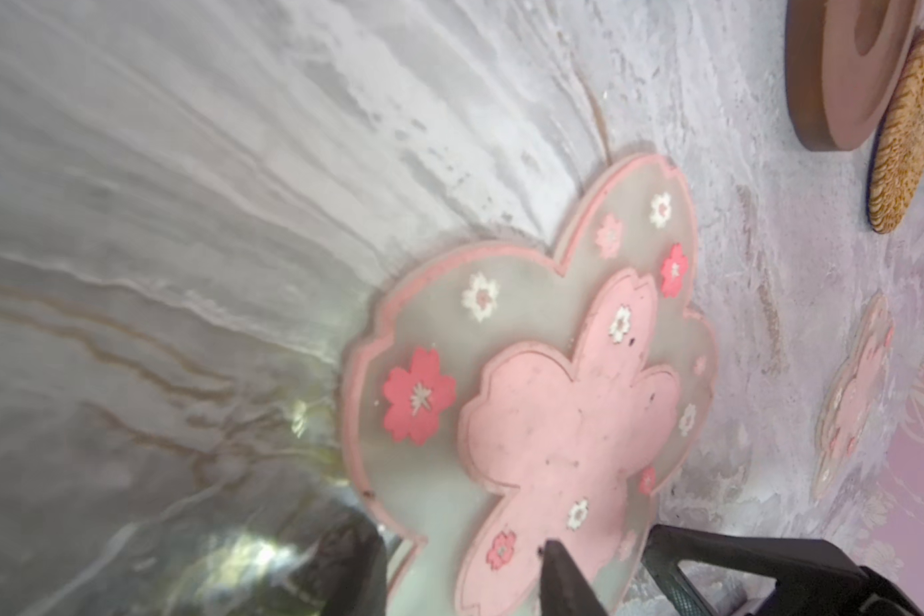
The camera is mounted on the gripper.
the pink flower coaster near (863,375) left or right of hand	Right
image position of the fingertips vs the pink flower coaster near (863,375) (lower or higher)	Lower
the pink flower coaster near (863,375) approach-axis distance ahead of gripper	22.4 centimetres
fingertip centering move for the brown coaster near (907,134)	25.6 centimetres to the right, then 5.6 centimetres up
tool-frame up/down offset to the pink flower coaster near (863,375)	11.2 centimetres down
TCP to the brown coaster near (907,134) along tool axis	20.5 centimetres
